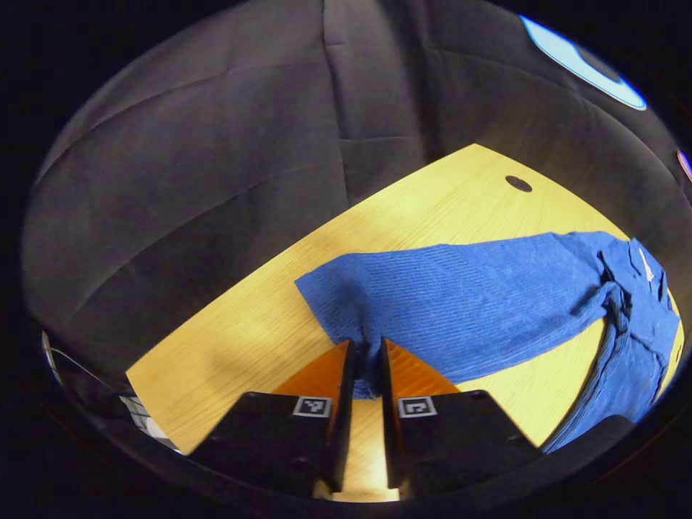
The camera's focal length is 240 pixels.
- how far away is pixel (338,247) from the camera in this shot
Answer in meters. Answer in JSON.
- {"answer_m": 0.219}
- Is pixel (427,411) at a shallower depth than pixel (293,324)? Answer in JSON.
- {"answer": true}
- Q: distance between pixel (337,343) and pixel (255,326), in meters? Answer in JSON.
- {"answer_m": 0.070}
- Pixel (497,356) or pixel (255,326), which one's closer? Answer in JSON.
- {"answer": "pixel (497,356)"}
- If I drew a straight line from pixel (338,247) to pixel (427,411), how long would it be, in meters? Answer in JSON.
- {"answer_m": 0.179}
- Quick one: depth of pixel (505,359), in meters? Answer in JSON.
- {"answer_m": 0.128}
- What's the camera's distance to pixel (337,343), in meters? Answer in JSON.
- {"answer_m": 0.152}
